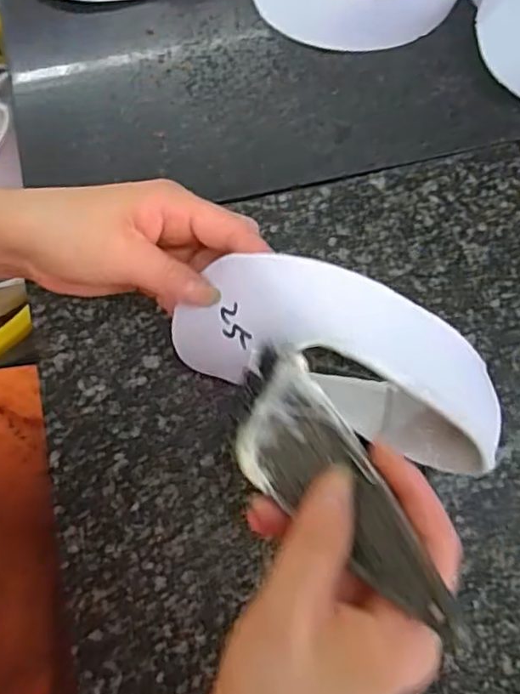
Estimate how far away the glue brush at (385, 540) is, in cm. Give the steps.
Opposite edges: (252, 369), (456, 650)
Physical size parallel to the image plane ≈ 13.9 cm
Size in pixels = sqrt((456 - 252)^2 + (650 - 369)^2) = 347 px
Focal length ≈ 630 px
Distance from the camera = focal length * physical size / size in pixels = 630 * 13.9 / 347 = 25.2 cm
